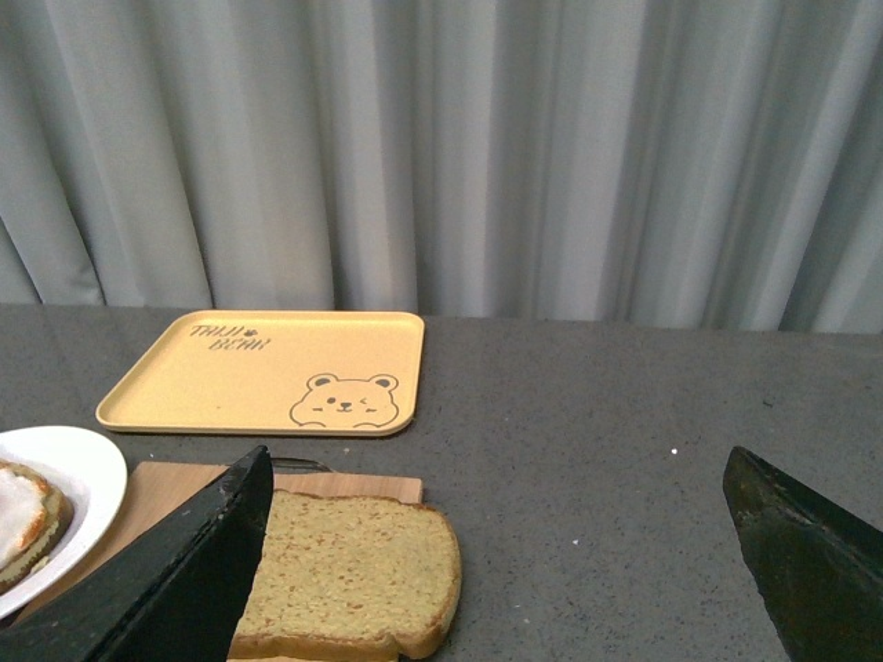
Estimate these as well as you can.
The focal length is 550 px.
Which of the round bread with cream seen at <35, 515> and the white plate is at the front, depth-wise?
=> The round bread with cream
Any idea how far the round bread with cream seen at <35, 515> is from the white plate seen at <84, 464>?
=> 6.4cm
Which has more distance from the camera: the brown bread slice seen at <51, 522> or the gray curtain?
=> The gray curtain
